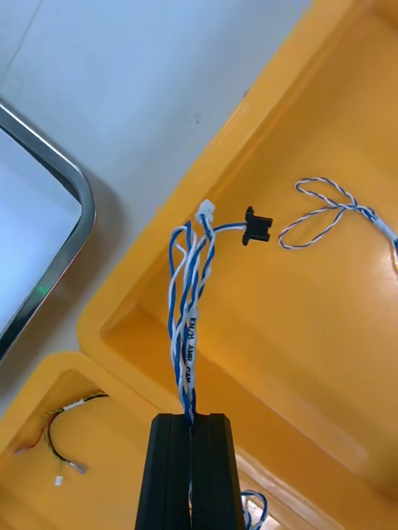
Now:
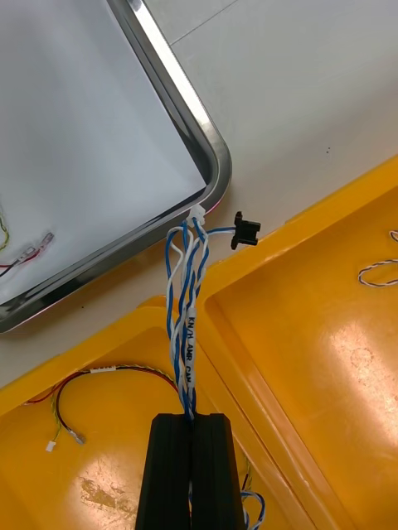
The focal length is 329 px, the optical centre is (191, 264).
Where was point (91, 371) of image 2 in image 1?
[64, 408]
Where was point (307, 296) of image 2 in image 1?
[233, 281]
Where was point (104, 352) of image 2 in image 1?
[33, 403]
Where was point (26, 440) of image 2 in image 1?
[40, 480]
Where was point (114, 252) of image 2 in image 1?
[22, 304]
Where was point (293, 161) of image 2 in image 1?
[165, 146]
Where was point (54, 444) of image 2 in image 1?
[61, 478]
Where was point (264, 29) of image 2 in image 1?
[80, 21]
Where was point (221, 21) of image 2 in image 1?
[37, 33]
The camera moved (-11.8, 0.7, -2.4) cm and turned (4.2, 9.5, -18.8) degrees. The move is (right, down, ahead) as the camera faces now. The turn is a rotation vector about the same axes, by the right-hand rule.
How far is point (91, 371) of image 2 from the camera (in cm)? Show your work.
Match in image 1: (64, 408)
Lens distortion: small
Corrected for the turn = (64, 408) rotated by (-4.2, -9.5, 18.8) degrees = (-59, 388)
Shift in x = -59 − 91 = -150 px
Pixels from centre = -59 − 191 = -250 px
Depth = (focal length × move right − pixels from centre × move ahead) / shift = (329 × (-11.8) − (-250) × (-2.4)) / (-150) = (-3882.2 − 600) / (-150) = -4482.2 / (-150) = 29.9 cm
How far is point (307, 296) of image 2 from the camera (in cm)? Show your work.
Match in image 1: (233, 281)
Lens distortion: small
Corrected for the turn = (233, 281) rotated by (-4.2, -9.5, 18.8) degrees = (168, 309)
Shift in x = 168 − 307 = -139 px
Pixels from centre = 168 − 191 = -23 px
Depth = (focal length × move right − pixels from centre × move ahead) / shift = (329 × (-11.8) − (-23) × (-2.4)) / (-139) = (-3882.2 − 55.2) / (-139) = -3937.4 / (-139) = 28.3 cm
